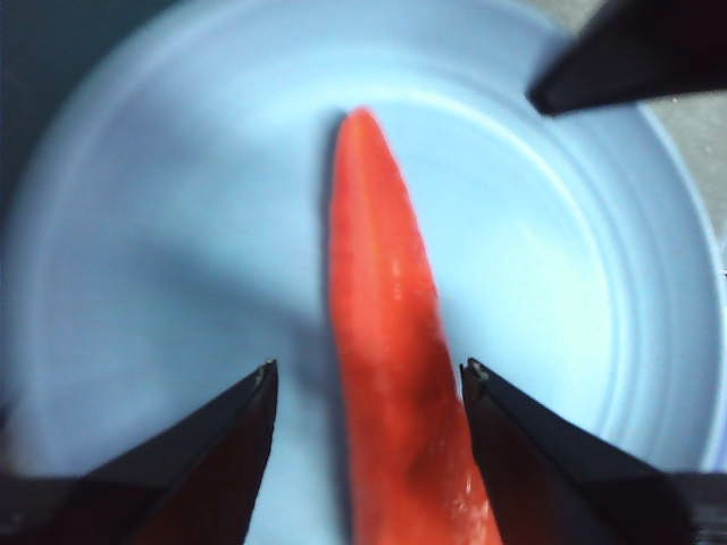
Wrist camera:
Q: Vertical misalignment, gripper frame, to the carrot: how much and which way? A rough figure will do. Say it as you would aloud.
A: Down by five centimetres.
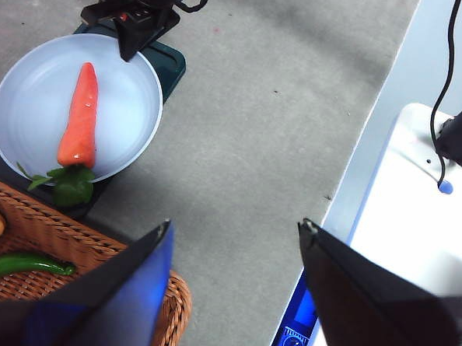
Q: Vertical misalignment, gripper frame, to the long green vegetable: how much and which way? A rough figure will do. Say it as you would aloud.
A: Down by fifteen centimetres.
